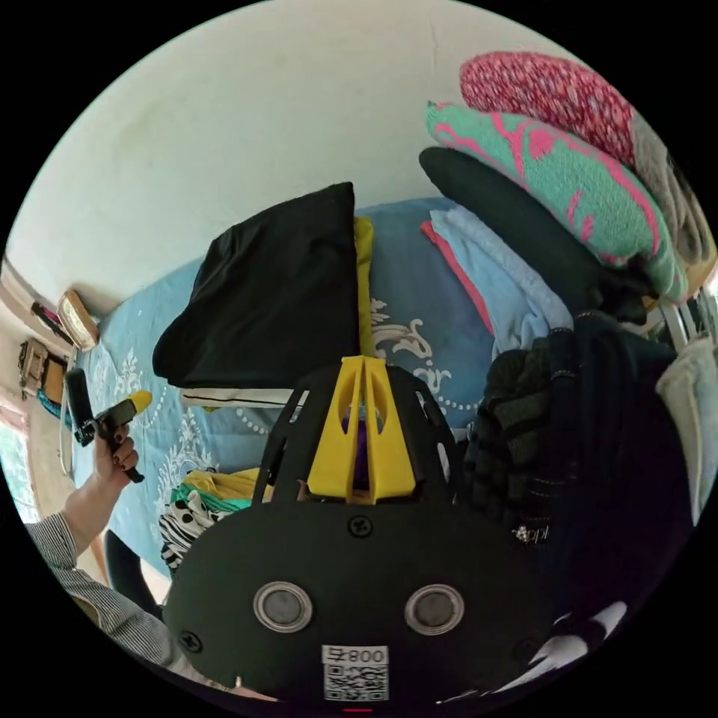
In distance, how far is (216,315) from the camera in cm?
33.5

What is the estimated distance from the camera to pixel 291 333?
0.321m

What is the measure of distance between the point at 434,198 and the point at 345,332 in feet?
1.793

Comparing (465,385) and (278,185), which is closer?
(465,385)

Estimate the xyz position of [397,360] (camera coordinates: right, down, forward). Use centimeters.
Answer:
(6.5, -1.3, 38.5)

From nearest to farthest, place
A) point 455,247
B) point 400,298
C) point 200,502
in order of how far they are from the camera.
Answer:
point 200,502 < point 455,247 < point 400,298

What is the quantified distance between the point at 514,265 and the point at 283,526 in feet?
1.298

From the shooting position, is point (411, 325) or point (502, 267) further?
point (411, 325)

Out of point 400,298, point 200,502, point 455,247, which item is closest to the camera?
point 200,502

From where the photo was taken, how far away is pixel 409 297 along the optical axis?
1.378 feet

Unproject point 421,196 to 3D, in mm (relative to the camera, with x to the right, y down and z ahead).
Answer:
(180, -520, 505)

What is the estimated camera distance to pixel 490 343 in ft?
1.222

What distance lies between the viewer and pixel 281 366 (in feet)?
1.014

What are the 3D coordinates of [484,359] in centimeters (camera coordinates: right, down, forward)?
(23.5, -1.4, 36.7)

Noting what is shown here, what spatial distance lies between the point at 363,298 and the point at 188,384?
0.370m

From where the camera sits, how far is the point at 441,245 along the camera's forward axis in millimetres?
419

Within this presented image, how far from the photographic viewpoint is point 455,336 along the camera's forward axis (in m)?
0.386

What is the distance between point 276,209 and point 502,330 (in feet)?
1.739

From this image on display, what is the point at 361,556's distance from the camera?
0.039m

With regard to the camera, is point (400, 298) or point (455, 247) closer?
point (455, 247)

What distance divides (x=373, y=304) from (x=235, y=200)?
2.017ft

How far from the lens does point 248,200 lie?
505mm

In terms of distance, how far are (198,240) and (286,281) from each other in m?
0.667
